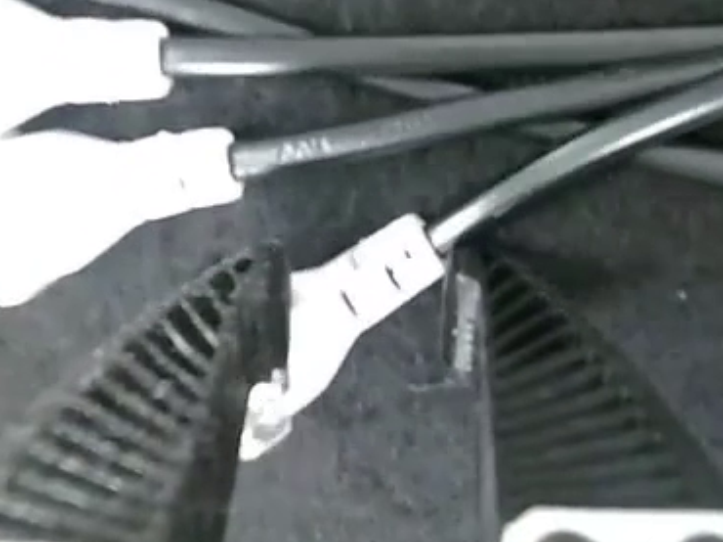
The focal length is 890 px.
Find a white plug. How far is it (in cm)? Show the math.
Location: (45, 198)
Opposite edges: (51, 132), (84, 265)
Span in pixels = √((84 − 51)² + (265 − 132)²) = 137 px
Physical span ≈ 1.9 cm
Distance = focal length × physical span ÷ span in pixels = 890 × 1.9 ÷ 137 = 12.3 cm
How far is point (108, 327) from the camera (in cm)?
13.6
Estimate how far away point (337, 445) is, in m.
0.132
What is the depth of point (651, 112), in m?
0.100
